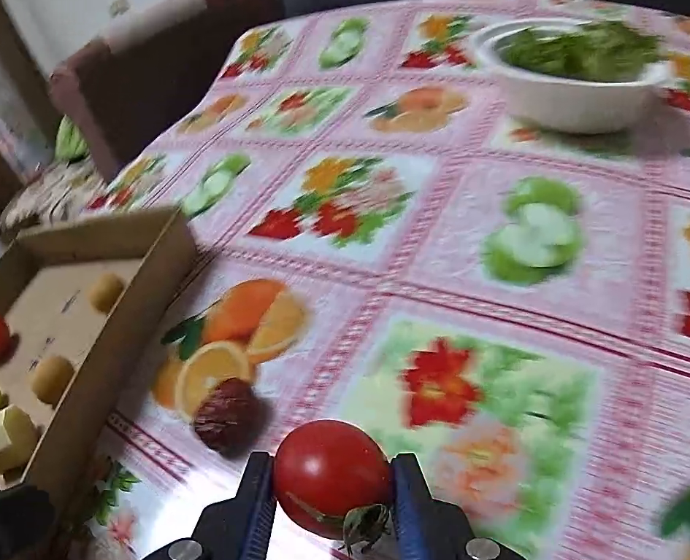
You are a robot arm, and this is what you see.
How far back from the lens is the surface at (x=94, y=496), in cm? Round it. About 17 centimetres
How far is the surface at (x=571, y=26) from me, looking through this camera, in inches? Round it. About 11 inches
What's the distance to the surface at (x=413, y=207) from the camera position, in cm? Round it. About 25 centimetres
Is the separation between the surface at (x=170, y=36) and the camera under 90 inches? Yes
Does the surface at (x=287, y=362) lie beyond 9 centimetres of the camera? Yes
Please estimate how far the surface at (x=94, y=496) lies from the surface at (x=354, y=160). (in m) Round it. About 0.26 metres
